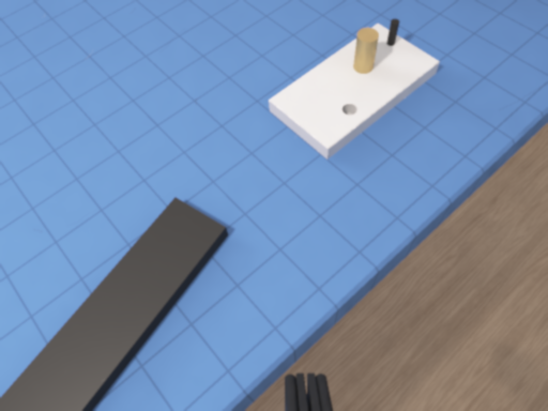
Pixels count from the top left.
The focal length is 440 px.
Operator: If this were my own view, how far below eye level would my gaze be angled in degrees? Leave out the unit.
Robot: 60
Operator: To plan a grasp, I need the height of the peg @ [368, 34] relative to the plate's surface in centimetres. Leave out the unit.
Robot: 2
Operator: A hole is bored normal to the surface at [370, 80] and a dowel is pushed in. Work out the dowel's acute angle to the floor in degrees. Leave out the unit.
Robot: 90
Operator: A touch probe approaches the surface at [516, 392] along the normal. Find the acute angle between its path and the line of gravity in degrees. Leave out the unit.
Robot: 0
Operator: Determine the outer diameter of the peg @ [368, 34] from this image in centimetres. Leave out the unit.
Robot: 1
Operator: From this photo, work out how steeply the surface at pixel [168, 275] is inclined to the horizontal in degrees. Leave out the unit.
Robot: 0
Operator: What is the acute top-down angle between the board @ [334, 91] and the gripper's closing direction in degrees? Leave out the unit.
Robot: 40
